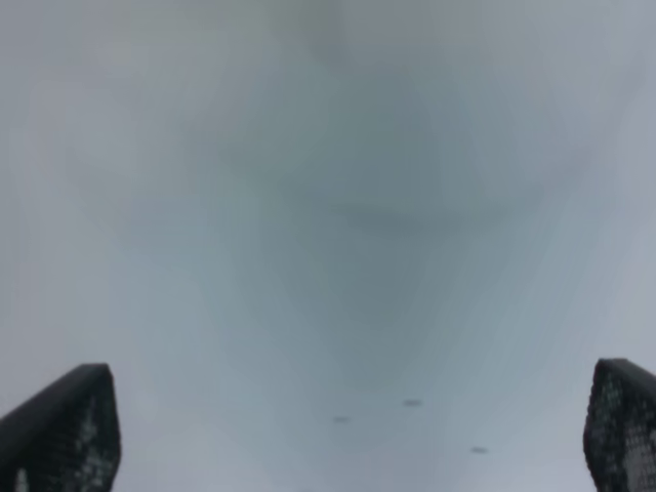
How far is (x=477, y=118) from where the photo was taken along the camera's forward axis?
25.7 centimetres

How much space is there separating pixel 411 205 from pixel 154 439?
5.69 inches

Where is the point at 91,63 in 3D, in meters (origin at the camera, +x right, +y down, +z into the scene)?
(-0.094, -0.073, 0.249)

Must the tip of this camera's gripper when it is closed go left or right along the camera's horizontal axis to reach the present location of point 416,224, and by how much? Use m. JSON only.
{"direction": "right", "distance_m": 0.033}

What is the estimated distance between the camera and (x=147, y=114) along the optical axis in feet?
0.824

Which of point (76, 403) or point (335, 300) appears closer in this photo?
point (76, 403)

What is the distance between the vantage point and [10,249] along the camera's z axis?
0.253 meters

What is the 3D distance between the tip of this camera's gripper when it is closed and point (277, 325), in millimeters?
142

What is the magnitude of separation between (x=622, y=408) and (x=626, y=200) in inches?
6.62

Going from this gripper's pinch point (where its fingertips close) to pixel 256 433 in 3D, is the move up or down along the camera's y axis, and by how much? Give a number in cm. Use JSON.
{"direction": "down", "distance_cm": 4.8}

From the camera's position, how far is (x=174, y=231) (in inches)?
10.06

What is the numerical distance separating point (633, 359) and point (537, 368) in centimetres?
4.1

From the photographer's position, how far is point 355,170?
0.256 meters

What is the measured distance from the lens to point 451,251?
0.260 meters

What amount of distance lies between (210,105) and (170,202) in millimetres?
42

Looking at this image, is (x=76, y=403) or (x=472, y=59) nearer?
(x=76, y=403)

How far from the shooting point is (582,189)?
0.854 feet

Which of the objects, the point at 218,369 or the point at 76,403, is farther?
the point at 218,369

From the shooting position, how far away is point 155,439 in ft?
0.859

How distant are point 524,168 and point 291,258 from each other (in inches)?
4.05

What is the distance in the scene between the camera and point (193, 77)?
25.1 centimetres

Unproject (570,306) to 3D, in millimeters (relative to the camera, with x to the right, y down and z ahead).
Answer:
(101, 25, 264)

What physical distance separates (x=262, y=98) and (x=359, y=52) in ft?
0.141

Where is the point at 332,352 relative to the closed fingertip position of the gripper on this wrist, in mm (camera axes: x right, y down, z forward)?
(-1, 14, 142)

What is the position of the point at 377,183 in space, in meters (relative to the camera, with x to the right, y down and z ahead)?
(0.020, -0.026, 0.257)
